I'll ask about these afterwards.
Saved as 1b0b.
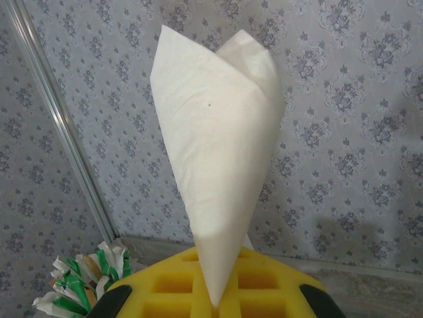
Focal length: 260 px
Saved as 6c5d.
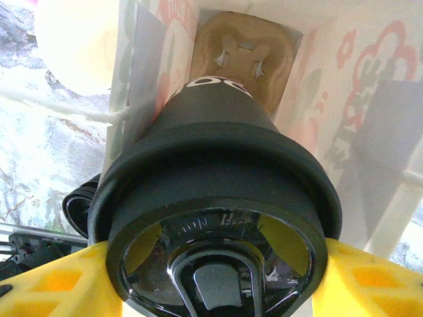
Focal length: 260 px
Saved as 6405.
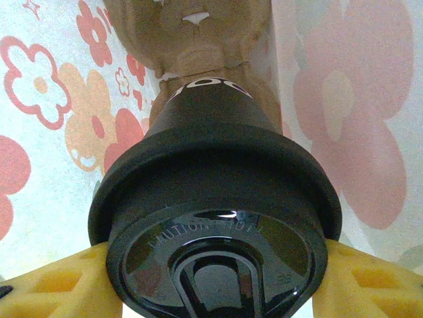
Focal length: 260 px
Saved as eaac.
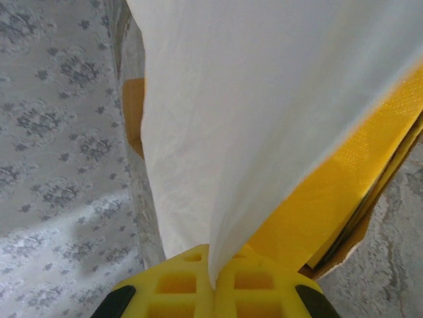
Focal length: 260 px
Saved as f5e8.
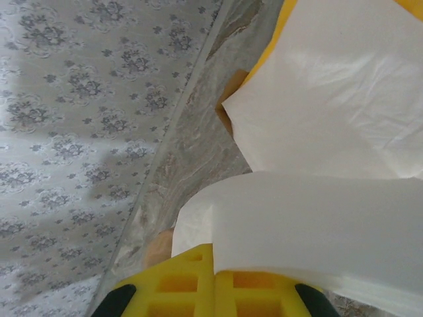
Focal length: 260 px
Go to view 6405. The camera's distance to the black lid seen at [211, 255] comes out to 0.073 m.
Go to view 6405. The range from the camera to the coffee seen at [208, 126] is 0.071 m.
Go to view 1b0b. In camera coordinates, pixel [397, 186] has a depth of 0.471 m.
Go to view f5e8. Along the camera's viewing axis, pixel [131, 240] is 0.600 m out.
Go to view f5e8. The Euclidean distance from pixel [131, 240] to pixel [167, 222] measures 0.148 m.
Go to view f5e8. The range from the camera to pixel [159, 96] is 0.484 m.
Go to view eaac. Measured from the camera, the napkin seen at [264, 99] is 0.159 m away.
